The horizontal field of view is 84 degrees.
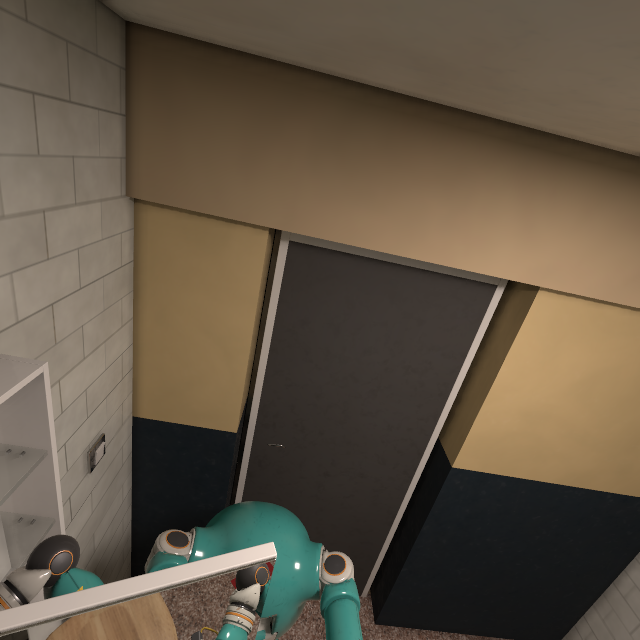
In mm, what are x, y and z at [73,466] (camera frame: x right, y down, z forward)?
(-690, 410, 994)

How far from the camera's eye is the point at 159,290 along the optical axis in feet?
3.791

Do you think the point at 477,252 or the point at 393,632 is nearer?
the point at 477,252

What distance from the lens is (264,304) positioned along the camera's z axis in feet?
4.700

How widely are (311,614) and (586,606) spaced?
58.15 inches

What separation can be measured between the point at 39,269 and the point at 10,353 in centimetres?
17.1

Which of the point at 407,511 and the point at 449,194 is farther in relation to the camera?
the point at 407,511

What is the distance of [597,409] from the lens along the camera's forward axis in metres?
1.373

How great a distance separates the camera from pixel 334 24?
0.566 metres

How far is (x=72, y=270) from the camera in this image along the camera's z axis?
818mm

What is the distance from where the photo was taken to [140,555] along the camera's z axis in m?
1.689

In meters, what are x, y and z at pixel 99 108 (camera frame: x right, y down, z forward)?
(-0.497, -0.477, 0.801)

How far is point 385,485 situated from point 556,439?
2.499 ft

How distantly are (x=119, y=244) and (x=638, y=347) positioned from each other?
1.750 metres

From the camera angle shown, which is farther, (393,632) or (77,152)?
(393,632)

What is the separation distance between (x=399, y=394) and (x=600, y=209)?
0.918 meters

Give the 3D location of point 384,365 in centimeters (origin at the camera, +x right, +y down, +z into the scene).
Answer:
(26.0, 18.4, 143.3)

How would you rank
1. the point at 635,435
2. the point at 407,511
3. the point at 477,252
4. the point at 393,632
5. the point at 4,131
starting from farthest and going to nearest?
1. the point at 393,632
2. the point at 407,511
3. the point at 635,435
4. the point at 477,252
5. the point at 4,131

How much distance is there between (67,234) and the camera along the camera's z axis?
30.53 inches

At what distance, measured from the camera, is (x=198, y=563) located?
0.359 meters

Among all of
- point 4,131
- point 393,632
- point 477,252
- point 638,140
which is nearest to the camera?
point 4,131

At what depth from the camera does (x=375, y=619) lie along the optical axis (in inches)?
76.73

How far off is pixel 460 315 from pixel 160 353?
110.7 cm
